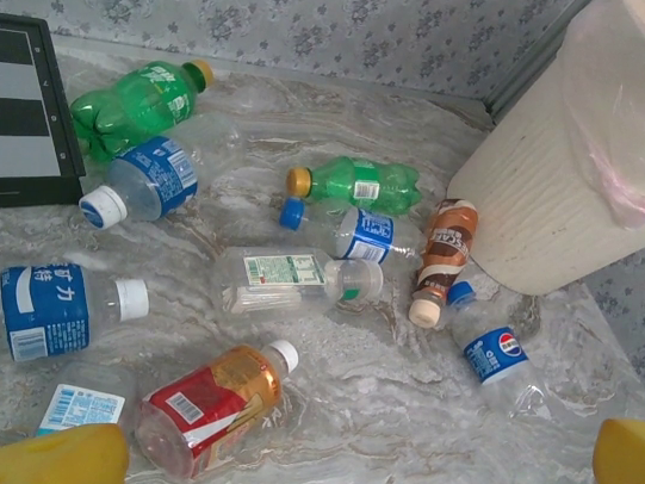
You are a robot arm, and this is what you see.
Query: If you edit the photo so the blue-labelled bottle @ [510, 382] and the green bottle @ [371, 185] trade places, would the blue-labelled bottle @ [510, 382] then be on the right or left of the green bottle @ [371, 185]?
Options: left | right
Result: left
Query: Two claims: the green bottle @ [371, 185] is to the left of the blue-labelled bottle @ [510, 382], or the green bottle @ [371, 185] is to the right of the blue-labelled bottle @ [510, 382], from the camera's view. Which direction appears in the false claim: right or left?
Options: right | left
Result: right
